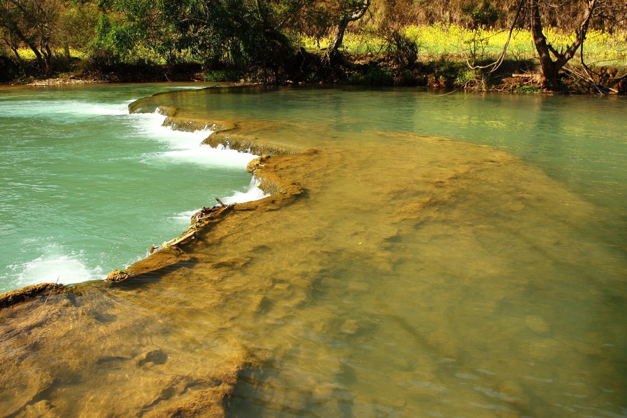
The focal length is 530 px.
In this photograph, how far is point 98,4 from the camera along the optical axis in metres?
24.0

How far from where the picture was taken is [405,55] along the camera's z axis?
2007 cm

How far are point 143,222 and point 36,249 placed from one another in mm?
1134

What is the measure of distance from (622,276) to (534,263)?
22.3 inches

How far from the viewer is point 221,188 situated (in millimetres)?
6843

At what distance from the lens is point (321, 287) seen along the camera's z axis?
3692 millimetres

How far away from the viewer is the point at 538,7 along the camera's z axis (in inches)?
613

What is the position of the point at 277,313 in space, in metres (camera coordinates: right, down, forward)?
(-0.24, 0.66, 3.31)

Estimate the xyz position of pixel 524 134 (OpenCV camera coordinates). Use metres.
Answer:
(3.66, -1.30, 9.77)

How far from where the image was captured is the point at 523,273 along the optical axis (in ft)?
13.3

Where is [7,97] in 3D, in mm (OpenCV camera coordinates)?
(-10745, -3913, 17546)

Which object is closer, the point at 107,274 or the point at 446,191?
the point at 107,274

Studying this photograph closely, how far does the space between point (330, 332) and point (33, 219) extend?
3.96 meters

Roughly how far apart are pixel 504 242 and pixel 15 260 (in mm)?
4234

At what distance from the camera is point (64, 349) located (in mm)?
2829

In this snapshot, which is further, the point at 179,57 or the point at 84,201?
the point at 179,57

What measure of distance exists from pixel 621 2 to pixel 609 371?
68.6ft

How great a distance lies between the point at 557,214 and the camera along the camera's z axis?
5.38 m

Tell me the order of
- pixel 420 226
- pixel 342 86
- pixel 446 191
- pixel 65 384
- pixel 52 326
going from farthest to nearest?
pixel 342 86, pixel 446 191, pixel 420 226, pixel 52 326, pixel 65 384

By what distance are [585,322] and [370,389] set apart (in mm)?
1565

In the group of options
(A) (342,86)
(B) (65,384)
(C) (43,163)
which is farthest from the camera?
(A) (342,86)

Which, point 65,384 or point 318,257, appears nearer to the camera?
point 65,384

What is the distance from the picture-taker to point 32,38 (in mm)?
23864
